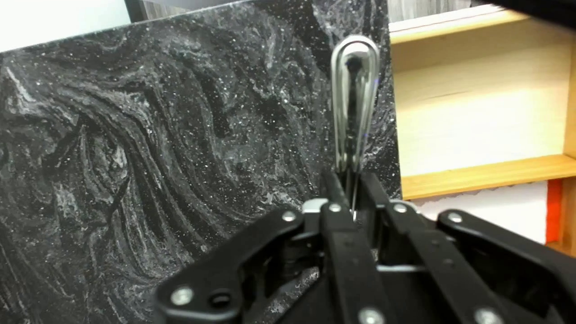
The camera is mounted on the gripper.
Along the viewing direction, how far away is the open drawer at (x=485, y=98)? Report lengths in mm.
Roughly 465 mm.
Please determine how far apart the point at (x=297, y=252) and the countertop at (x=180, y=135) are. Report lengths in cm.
Best guess: 26.1 cm.
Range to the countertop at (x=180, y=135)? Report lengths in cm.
It's about 34.5 cm away.
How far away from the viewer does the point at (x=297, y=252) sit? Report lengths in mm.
Maybe 120 mm.
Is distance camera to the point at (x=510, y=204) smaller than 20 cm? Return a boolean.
False
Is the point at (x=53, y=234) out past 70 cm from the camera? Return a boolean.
False
